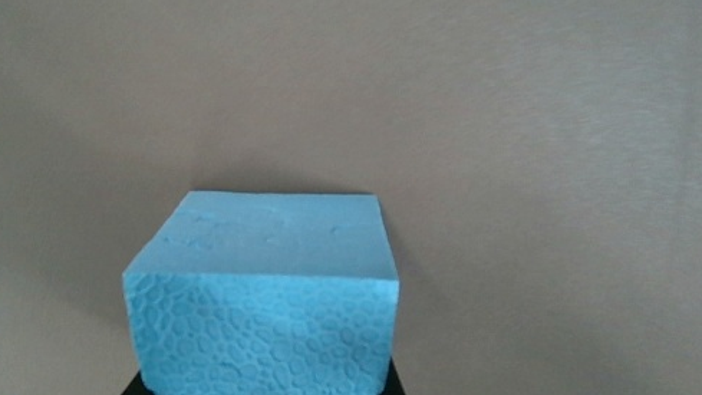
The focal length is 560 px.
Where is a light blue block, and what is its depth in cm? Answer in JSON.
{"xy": [261, 296], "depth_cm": 12.4}
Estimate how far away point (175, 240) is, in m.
0.140
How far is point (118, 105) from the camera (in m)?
0.170
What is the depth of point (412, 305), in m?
0.184
